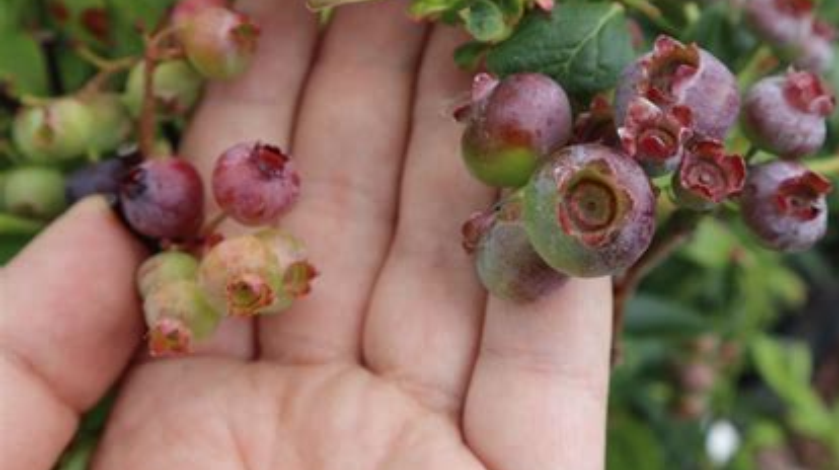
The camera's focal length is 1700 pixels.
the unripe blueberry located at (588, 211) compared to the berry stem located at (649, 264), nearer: the unripe blueberry
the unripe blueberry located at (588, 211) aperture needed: 19 mm
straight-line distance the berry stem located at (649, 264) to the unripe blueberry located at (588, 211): 63 mm
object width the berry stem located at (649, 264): 3 mm
